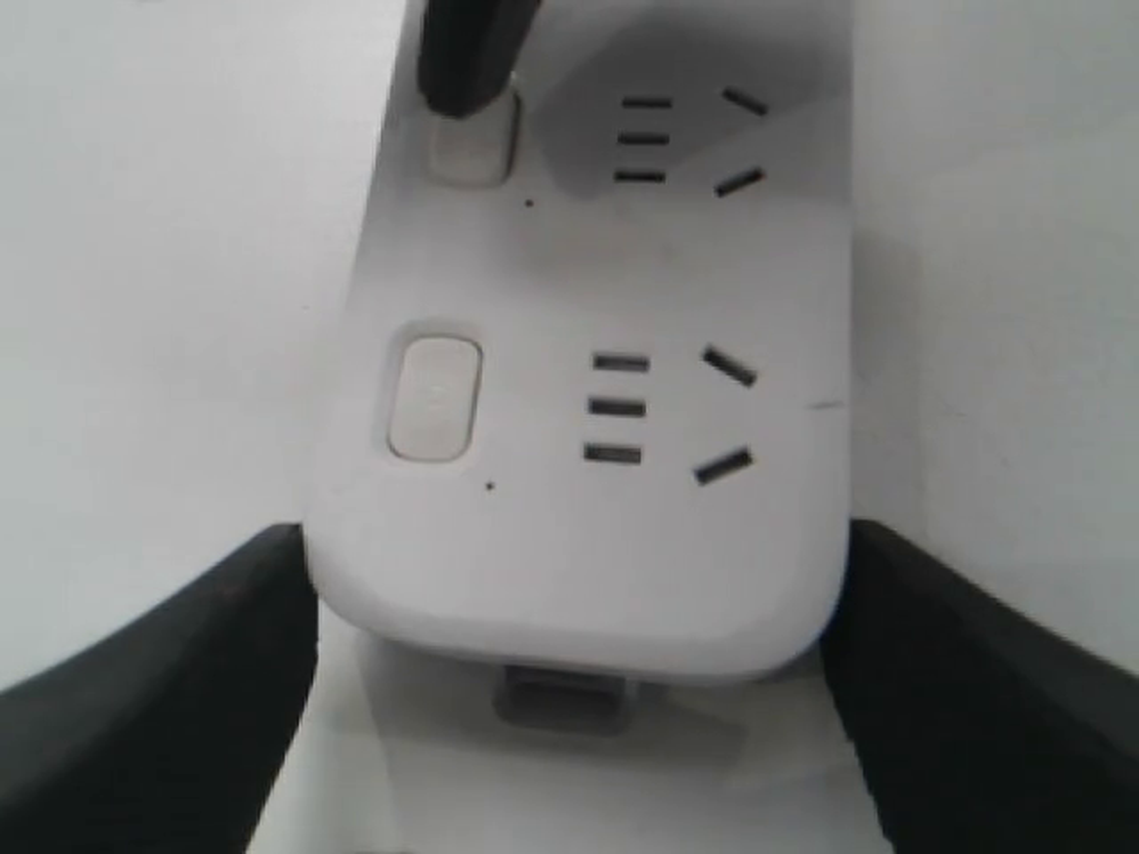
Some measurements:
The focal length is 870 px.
| the switch located at (436, 390) real width | 1 centimetre |
| the switch located at (436, 390) z distance from camera | 12 centimetres |
| the switch located at (436, 390) max extent | 2 centimetres |
